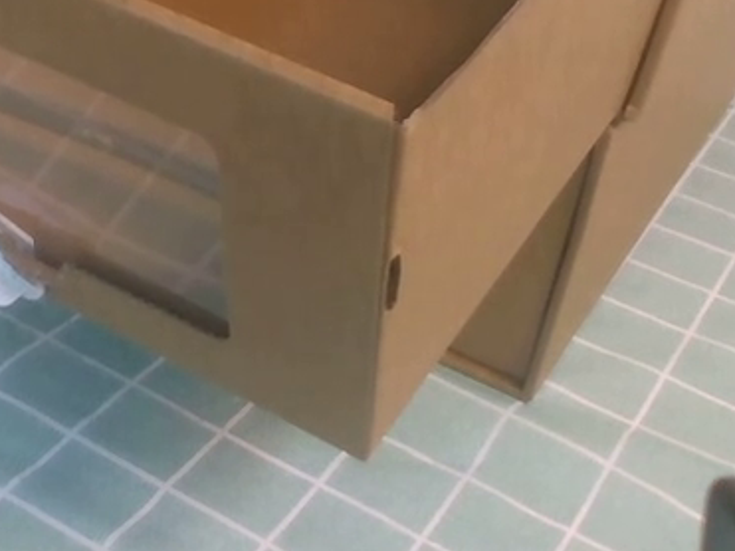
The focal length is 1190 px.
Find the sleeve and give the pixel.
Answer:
(704, 24)

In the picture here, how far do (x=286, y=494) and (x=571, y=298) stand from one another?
14.9 cm

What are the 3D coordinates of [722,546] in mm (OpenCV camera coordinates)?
(33, 25, 112)

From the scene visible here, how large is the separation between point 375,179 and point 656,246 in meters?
0.429

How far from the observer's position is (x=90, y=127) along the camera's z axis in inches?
12.58

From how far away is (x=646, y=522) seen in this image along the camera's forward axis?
1.618 feet

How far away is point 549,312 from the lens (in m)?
0.507

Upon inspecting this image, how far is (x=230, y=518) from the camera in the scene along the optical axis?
46.4cm

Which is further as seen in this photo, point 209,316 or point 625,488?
point 625,488

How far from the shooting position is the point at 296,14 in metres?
0.477

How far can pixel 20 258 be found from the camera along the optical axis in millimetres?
358

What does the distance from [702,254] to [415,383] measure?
1.166 ft

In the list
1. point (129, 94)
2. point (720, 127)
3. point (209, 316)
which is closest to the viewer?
point (129, 94)

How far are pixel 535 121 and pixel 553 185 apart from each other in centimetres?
6.1

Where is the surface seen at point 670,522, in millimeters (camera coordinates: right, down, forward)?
(125, 102, 495)

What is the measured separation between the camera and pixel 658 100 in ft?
1.584

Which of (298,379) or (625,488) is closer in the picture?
(298,379)

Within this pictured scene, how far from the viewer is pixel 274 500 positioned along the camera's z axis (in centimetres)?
47.4
